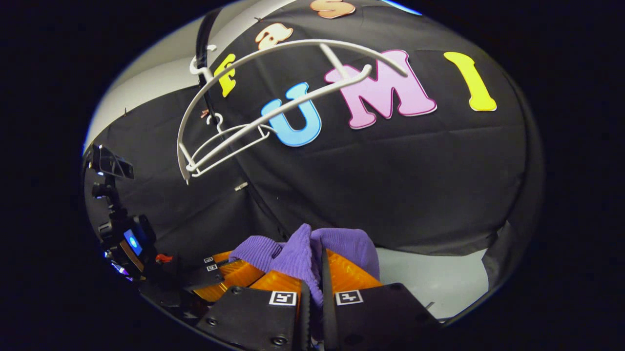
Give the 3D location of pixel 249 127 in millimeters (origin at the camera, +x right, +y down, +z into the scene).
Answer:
(-75, -69, 163)

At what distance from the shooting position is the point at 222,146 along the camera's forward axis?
175mm

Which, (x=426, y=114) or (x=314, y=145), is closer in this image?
(x=426, y=114)

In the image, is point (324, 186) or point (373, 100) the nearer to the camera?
point (373, 100)

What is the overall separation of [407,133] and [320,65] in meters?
0.433

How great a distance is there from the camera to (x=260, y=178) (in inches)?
38.27

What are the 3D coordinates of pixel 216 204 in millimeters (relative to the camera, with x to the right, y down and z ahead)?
(-656, 195, 894)

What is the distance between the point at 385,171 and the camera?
1.867 ft

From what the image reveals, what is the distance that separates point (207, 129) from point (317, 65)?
0.874 metres

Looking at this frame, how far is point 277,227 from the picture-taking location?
1193 mm

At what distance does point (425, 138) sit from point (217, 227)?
1.270 meters

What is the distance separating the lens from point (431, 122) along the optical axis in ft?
1.237

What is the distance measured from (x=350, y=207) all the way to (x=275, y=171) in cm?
46.4

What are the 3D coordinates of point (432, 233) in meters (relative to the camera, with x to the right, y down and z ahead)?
(0.632, 0.326, 0.605)

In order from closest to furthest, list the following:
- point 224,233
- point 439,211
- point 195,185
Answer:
point 439,211
point 195,185
point 224,233

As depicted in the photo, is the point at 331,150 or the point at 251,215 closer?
the point at 331,150

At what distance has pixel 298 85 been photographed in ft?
1.727

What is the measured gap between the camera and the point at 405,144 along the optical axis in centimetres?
47.4

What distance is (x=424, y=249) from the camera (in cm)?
68.7

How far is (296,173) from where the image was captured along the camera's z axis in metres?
0.795

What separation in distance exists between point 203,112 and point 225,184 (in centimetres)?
61.5

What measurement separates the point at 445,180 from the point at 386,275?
0.731 meters

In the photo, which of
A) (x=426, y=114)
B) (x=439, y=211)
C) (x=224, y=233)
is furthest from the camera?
(x=224, y=233)
